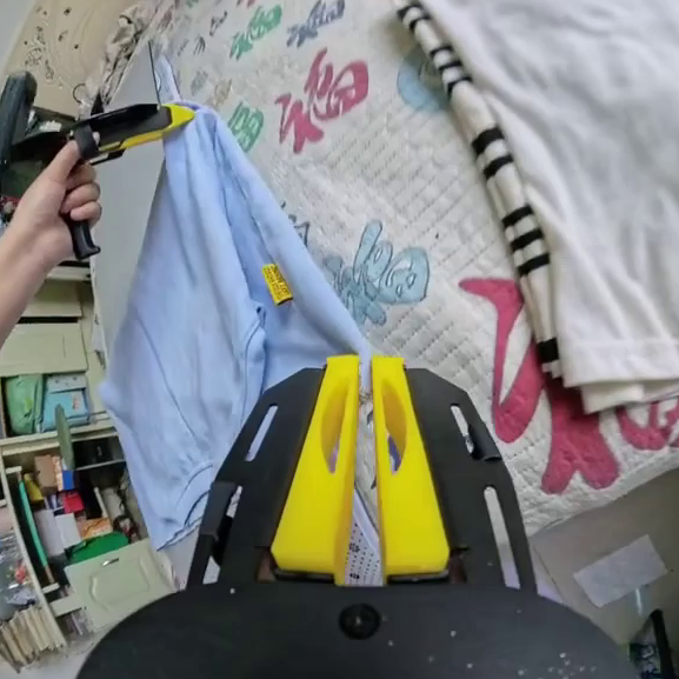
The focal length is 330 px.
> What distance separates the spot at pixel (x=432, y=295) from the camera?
Roughly 276mm
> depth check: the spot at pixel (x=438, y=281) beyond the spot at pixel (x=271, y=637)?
Yes
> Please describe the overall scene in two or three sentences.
Two black grippers with yellow jaws are in view, one in the foreground and another held by a hand at the upper left, near a light blue garment. A white quilted covering with colourful character-like designs lies beneath the clothing. Shelves filled with assorted items are visible at the lower left.
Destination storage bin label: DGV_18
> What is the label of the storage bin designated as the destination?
The destination storage bin is labelled DGV_18.
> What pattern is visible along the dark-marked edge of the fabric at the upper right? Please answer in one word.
Striped
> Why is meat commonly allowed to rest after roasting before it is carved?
Resting allows the juices to settle within the meat, so that less liquid is lost when it is carved.
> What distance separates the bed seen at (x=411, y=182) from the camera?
Roughly 293mm
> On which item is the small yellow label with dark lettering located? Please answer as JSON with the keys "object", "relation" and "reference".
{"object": "small yellow label", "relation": "on", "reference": "light blue garment"}
